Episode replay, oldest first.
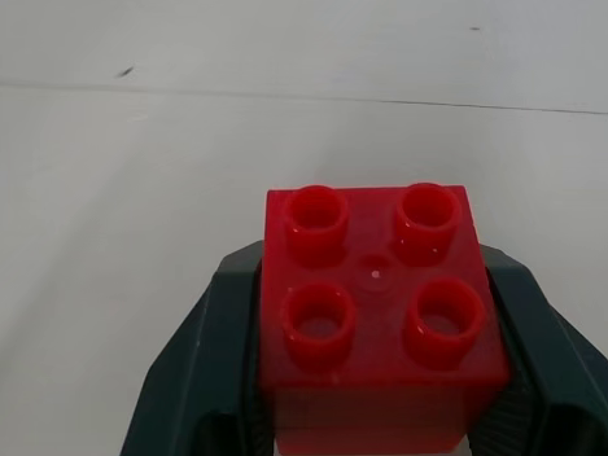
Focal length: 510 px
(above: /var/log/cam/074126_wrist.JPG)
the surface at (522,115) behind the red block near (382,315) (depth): 8.8cm
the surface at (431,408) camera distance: 6.9cm
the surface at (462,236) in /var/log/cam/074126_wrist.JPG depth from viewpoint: 7.5cm
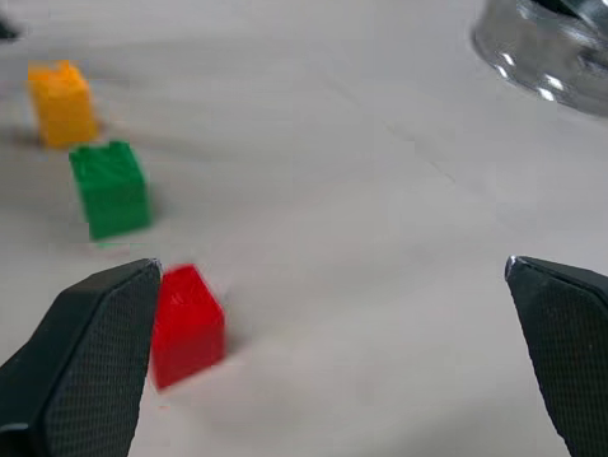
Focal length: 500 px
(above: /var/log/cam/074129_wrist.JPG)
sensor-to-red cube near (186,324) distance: 18.0cm
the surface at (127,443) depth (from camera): 7.8cm
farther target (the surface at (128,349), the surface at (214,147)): the surface at (214,147)
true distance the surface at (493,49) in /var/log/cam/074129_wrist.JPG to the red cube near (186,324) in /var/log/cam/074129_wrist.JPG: 43.2cm
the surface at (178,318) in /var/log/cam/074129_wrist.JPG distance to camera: 18.1cm
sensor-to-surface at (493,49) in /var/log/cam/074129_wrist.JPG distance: 48.7cm
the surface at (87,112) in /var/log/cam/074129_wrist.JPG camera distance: 28.6cm
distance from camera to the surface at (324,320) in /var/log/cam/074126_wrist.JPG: 6.8cm
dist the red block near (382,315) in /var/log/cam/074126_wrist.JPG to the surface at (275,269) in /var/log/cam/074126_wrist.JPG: 1.6cm
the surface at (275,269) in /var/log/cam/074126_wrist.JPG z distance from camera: 7.2cm
